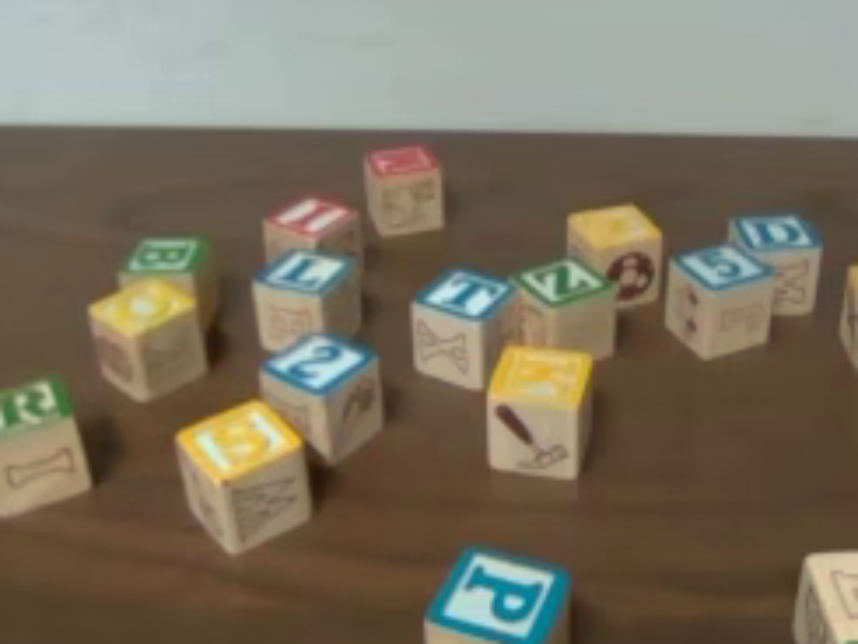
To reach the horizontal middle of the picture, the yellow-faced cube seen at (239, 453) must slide right.
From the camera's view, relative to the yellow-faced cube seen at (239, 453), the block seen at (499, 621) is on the right.
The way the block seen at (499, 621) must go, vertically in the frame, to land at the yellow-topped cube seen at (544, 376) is up.
